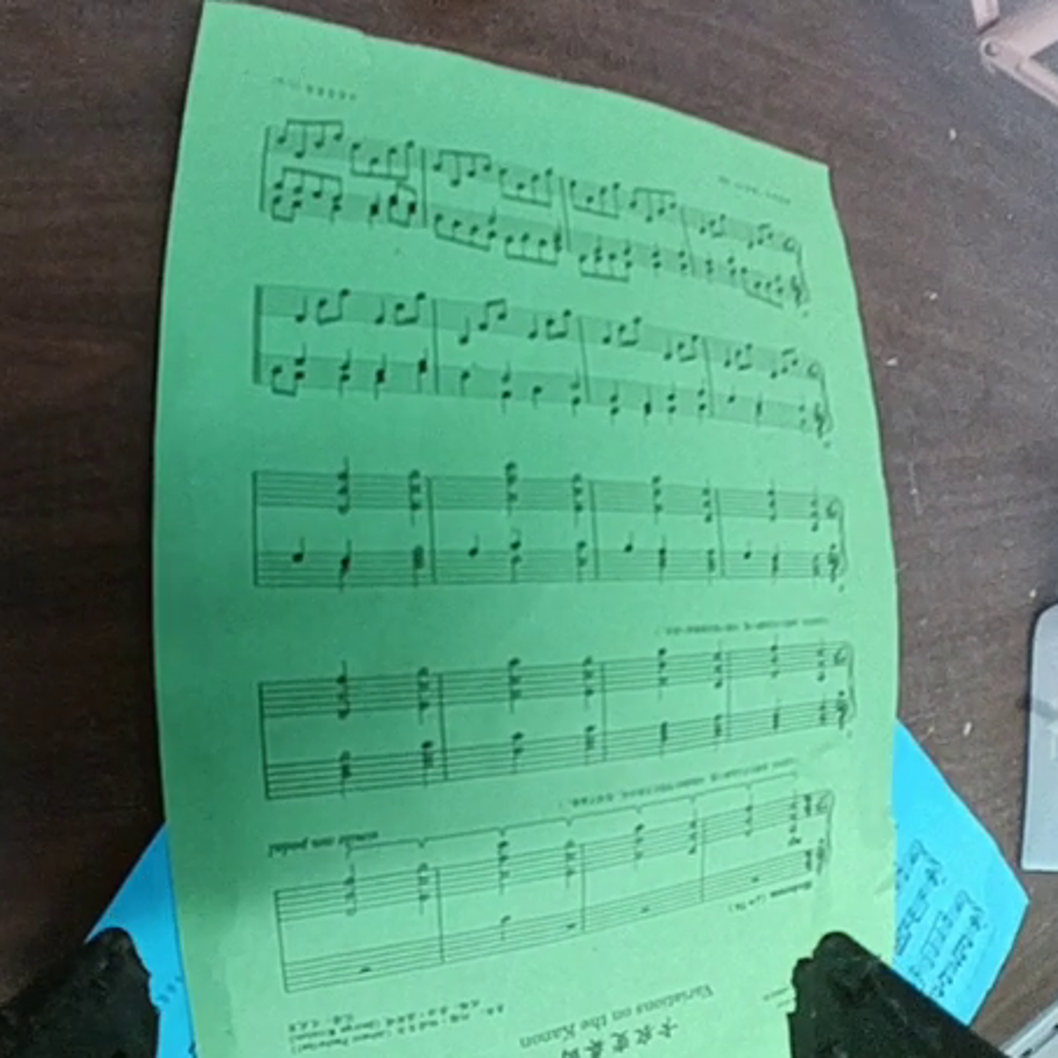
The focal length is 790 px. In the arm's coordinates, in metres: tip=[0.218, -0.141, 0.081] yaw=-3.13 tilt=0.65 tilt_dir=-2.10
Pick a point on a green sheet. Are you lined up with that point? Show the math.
Green sheet: pixel (525, 576)
Where the gripper would land if lowered straight down: (351, 869)
Offset right in the image ≈ 0.039 m
Offset up in the image ≈ 0.065 m
Image right, in the arm's axes = (cos(yaw), sin(yaw)) = (cos(-3.13), sin(-3.13)) = (-1.000, -0.012)
Image up, in the arm's axes = (-sin(yaw), cos(yaw)) = (0.012, -1.000)
Move = offset right * image right + offset up * image up = 0.039 * (-1.000, -0.012) + 0.065 * (0.012, -1.000) = (-0.038, -0.065) m
Target = tip + move = (0.218, -0.141) + (-0.038, -0.065) = (0.180, -0.206) m
Distance to move = sqrt((-0.038)^2 + (-0.065)^2) = 0.075 m
Lined up (within 0.02 m)? 0.075 >= 0.02, so no
